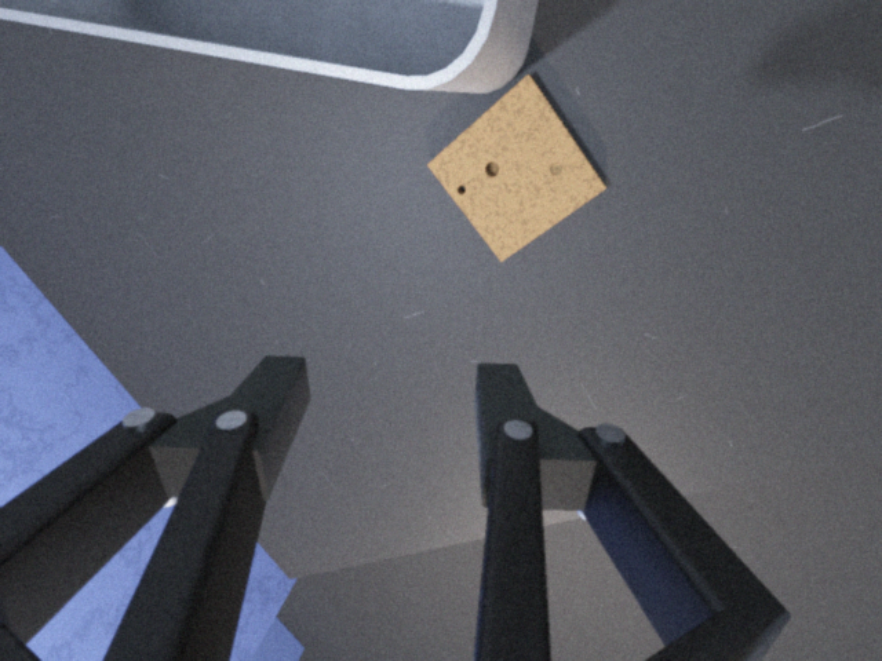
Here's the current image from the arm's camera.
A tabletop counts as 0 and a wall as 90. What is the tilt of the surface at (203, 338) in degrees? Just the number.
0
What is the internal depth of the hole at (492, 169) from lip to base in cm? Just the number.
1.2
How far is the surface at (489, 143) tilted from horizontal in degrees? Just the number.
0
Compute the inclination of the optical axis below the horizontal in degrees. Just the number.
60
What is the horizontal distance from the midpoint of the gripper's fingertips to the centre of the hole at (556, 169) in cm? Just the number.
2.7
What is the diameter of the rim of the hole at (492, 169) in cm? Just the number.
1.3
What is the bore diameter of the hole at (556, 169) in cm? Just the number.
1.0
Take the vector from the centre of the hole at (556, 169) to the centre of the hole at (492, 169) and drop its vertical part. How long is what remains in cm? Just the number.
5.3
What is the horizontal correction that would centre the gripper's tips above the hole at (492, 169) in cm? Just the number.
2.7
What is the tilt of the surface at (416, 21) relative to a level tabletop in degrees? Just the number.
0
